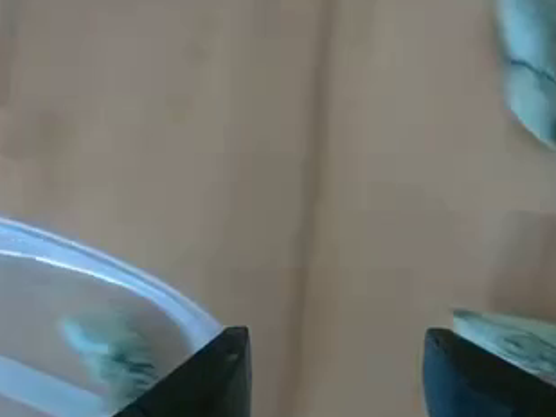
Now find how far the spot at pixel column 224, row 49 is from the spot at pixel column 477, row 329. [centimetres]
Somewhere around 11.4 centimetres.
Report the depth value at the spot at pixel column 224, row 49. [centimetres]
Roughly 18.7 centimetres from the viewpoint.
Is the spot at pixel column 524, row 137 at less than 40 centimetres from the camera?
Yes.
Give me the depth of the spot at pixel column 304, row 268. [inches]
Maybe 6.8 inches.
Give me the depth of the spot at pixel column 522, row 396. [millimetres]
Estimated at 74 millimetres.
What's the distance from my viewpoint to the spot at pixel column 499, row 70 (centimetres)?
It's roughly 17.1 centimetres from the lens.
